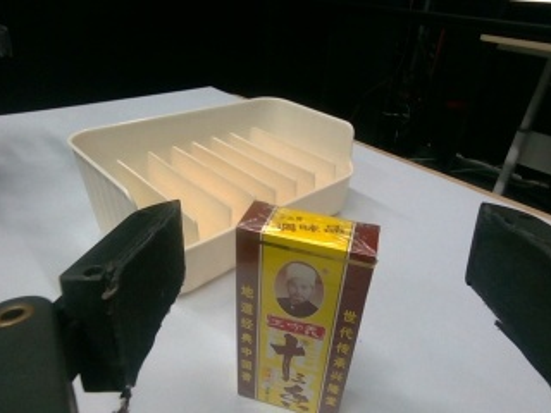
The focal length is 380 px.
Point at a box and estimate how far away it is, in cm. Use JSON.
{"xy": [305, 252], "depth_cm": 15.4}
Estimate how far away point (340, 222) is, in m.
0.163
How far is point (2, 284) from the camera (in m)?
0.281
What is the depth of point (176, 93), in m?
0.751
